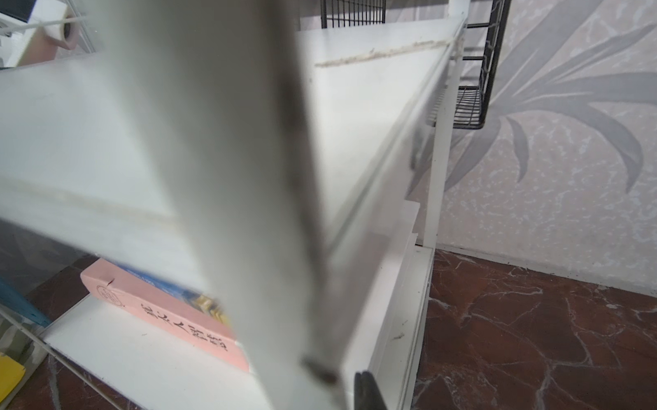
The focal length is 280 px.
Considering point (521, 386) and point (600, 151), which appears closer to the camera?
point (521, 386)

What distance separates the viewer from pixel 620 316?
0.358m

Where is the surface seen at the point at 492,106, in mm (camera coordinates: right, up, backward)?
(233, 129, -389)

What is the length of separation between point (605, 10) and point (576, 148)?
0.148 metres

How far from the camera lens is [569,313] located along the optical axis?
14.58 inches

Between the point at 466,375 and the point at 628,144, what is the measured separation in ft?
1.120

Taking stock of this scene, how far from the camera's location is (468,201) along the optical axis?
1.558 feet

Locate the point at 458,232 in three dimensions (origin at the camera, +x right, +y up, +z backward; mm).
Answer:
(245, -49, -510)

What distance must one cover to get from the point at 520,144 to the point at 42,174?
0.485 meters

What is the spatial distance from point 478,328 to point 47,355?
24.53 inches

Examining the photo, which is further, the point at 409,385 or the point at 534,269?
the point at 534,269

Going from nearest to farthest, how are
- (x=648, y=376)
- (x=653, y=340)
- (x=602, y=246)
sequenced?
(x=648, y=376)
(x=653, y=340)
(x=602, y=246)

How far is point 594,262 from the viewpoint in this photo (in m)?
0.426

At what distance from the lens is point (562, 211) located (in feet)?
1.357

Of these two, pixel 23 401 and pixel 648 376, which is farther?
pixel 23 401

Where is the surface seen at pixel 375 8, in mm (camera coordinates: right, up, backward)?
(65, 248, -385)

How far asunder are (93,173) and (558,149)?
0.493 metres

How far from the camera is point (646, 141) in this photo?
0.333 meters

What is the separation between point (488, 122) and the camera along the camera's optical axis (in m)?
0.401

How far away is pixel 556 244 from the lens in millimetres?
441

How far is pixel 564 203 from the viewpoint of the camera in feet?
1.338

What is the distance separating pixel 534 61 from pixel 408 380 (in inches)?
15.66

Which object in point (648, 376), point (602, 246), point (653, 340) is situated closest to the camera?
point (648, 376)
